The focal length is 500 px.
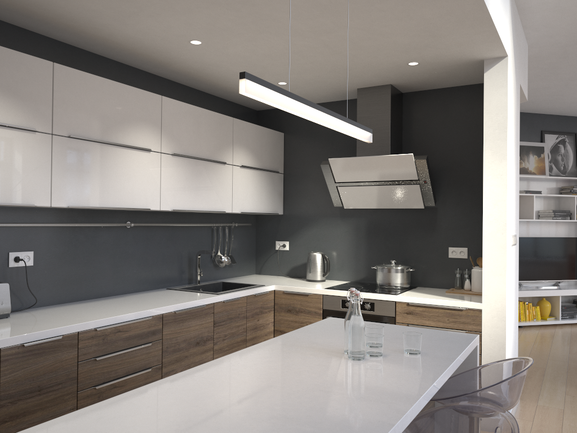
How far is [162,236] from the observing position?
3.91 m

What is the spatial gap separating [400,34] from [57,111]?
2014 millimetres

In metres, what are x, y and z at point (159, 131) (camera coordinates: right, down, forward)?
(-0.89, -0.58, 3.43)

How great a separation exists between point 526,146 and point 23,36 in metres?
6.53

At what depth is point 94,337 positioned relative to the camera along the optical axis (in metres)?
2.65

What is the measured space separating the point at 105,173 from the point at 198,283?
1.39 metres

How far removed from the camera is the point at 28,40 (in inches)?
116

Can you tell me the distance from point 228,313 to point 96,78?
1.81 m

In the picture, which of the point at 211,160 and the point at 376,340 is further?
the point at 211,160

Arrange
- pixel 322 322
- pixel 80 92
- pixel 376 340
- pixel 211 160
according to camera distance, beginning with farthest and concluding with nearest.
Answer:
pixel 211 160
pixel 80 92
pixel 322 322
pixel 376 340

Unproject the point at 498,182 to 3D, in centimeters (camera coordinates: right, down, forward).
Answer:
(140, -22, 333)

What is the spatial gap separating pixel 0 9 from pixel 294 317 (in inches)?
113

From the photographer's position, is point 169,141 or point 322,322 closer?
point 322,322

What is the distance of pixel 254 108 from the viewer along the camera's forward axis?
4.95 metres

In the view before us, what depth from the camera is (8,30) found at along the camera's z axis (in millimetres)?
2847

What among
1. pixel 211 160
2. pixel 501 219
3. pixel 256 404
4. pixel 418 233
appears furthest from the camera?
pixel 418 233

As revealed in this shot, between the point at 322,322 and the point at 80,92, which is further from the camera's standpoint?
the point at 80,92

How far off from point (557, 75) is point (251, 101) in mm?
3384

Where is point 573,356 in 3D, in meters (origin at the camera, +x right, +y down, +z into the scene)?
(3.01, 1.47, 5.28)

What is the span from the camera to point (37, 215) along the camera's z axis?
9.86ft

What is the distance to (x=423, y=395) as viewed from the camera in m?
1.56

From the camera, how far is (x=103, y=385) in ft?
8.81

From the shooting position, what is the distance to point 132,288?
12.0ft
